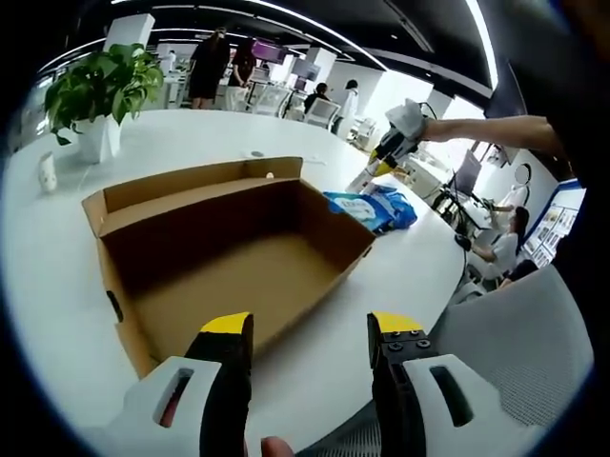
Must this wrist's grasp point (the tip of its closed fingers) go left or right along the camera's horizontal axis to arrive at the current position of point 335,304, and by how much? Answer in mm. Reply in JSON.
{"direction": "right", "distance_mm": 34}

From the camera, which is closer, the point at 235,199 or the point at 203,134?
the point at 235,199

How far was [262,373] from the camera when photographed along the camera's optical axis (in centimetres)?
16.3

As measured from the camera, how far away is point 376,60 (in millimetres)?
4016

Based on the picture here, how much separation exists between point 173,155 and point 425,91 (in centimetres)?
581.6

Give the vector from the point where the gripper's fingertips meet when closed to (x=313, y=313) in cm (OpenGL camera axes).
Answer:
(0.3, -6.3, -12.0)

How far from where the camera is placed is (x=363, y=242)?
10.71 inches

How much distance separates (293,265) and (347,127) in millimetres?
4318

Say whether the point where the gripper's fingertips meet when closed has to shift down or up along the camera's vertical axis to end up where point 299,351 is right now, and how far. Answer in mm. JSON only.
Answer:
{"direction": "down", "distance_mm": 93}

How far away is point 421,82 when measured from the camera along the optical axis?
3746 mm

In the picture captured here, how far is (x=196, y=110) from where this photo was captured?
746mm

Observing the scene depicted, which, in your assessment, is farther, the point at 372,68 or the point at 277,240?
the point at 372,68

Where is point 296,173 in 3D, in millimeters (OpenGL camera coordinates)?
(-25, 86, -319)

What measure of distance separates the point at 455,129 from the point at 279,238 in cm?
43.0

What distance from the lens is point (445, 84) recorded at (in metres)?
3.306

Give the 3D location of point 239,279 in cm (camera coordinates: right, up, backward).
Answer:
(-9.3, -6.7, -23.9)

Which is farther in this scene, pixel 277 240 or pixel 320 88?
pixel 320 88

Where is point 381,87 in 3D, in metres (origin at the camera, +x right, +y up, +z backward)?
(2.019, 4.074, -4.586)

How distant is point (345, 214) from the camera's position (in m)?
0.280

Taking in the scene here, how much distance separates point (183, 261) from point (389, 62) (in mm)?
6349

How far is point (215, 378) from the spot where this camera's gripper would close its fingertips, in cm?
8.2

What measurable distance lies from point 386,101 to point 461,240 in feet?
18.261

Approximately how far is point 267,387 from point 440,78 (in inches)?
234.88

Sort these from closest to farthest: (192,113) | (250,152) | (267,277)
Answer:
1. (267,277)
2. (250,152)
3. (192,113)

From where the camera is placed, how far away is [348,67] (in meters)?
5.055

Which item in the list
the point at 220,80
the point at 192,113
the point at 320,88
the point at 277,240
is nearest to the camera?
the point at 277,240

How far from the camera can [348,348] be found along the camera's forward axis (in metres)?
0.218
